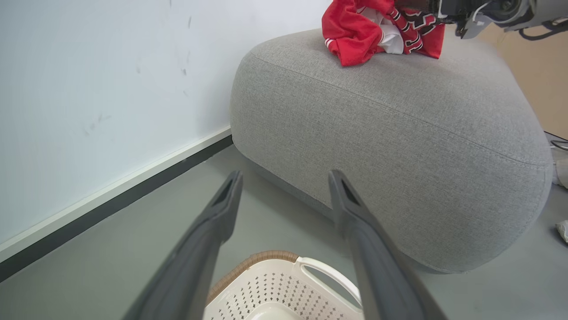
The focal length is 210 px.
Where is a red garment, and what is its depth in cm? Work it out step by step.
Location: (353, 36)
Edges: (322, 33), (443, 33)
Apparent span = 443 − 322 = 121 px
Physical span ≈ 20.5 cm
Depth = focal length × physical span / apparent span = 210 × 20.5 / 121 = 35.6 cm
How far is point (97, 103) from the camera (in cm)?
34.5
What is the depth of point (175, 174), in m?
0.540
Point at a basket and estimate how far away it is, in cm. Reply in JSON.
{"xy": [271, 289], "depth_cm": 33.8}
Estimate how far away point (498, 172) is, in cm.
25.0
